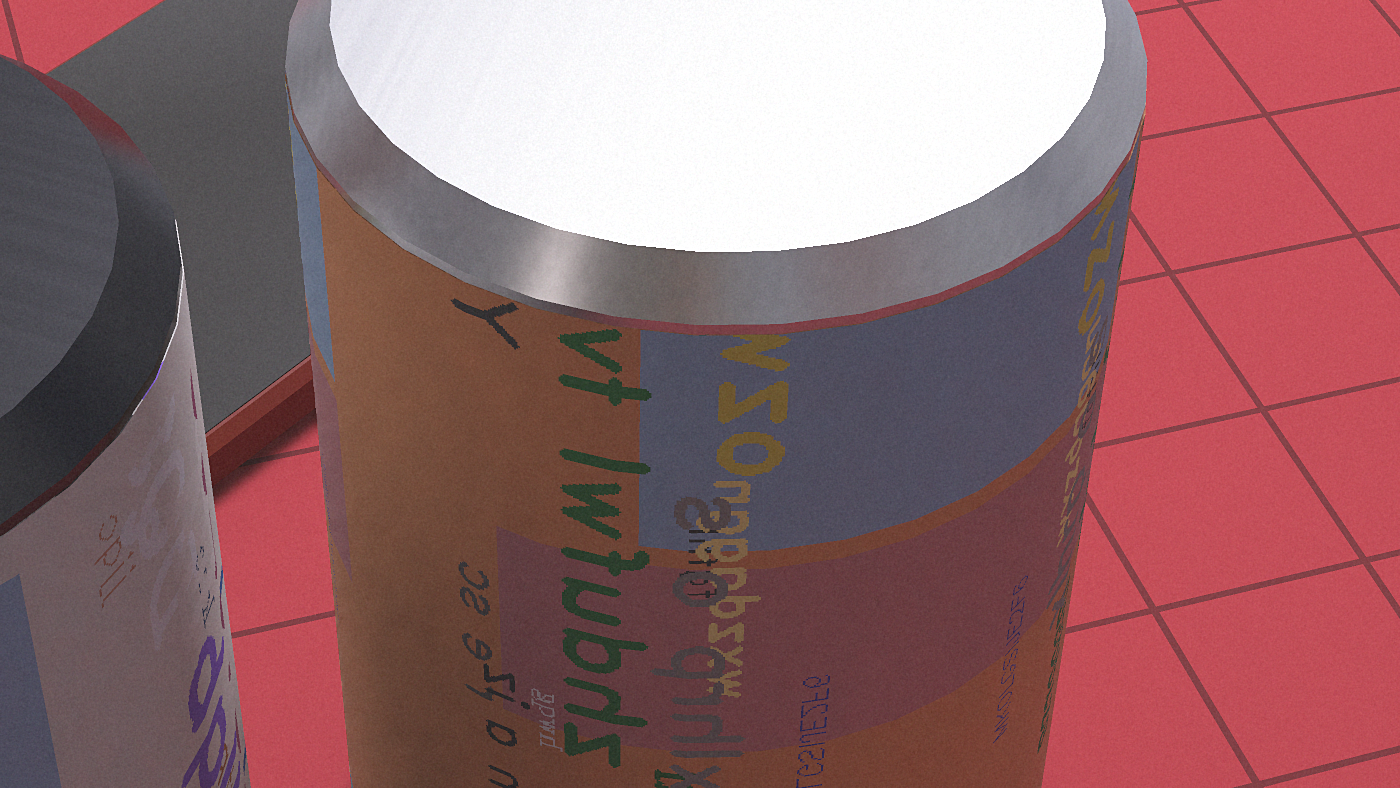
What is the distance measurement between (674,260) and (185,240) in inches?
6.71

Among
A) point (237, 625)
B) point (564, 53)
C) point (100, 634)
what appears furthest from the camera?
point (237, 625)

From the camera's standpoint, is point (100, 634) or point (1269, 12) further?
point (1269, 12)

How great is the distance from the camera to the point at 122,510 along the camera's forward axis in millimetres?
205

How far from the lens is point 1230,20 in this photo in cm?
44.0

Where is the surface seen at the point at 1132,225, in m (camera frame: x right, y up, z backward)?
(0.059, 0.023, -0.404)

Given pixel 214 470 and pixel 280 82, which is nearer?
pixel 214 470

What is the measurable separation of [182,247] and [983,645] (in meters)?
0.155

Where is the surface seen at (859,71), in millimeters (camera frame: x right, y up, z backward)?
(13, 27, -245)

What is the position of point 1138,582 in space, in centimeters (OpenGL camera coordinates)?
(5.3, -2.3, -35.5)

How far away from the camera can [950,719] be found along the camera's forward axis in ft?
0.886

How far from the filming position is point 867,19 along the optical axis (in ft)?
0.821

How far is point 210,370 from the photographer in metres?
0.367

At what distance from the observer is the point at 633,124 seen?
0.784 ft

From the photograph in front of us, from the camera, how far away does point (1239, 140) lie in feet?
1.373

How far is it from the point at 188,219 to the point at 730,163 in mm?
168

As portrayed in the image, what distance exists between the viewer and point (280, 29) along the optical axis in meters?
0.419

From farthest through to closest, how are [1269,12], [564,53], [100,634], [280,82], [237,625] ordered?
[1269,12]
[280,82]
[237,625]
[564,53]
[100,634]

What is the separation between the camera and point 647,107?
0.241m

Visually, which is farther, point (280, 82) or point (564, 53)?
point (280, 82)

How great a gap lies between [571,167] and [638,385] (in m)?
0.018

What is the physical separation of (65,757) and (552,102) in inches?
2.64
